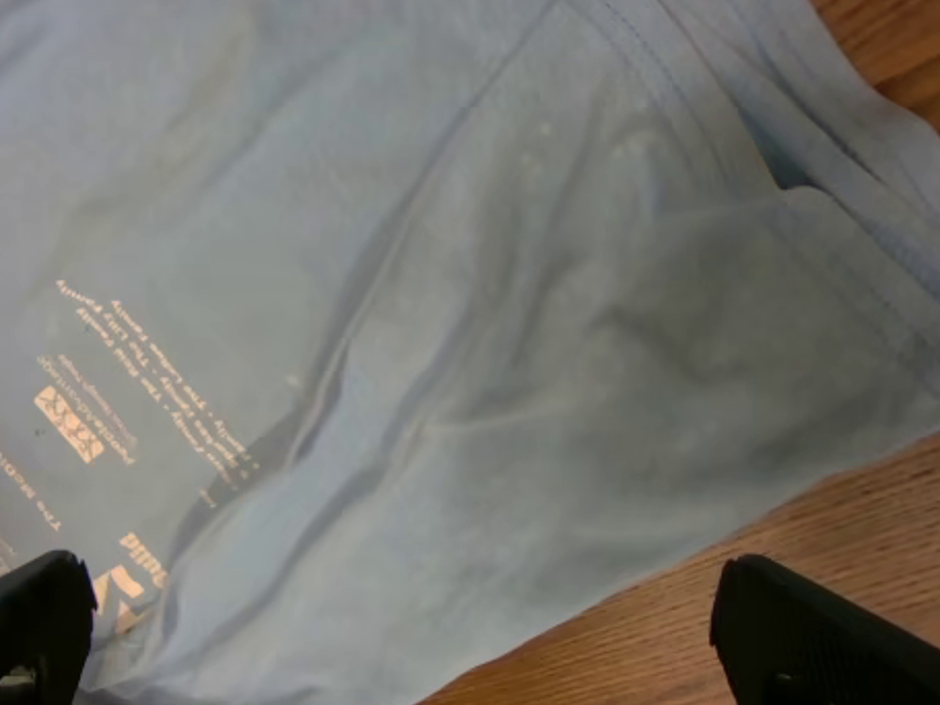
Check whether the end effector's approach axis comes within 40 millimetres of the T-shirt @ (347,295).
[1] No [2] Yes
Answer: [2] Yes
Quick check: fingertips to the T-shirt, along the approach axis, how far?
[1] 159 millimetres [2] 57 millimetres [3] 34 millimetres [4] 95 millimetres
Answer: [1] 159 millimetres
